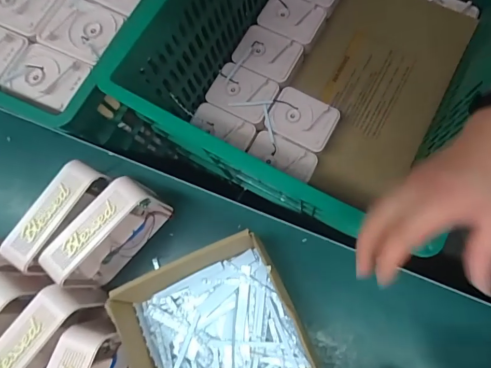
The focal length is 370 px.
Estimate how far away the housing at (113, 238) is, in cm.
44.0
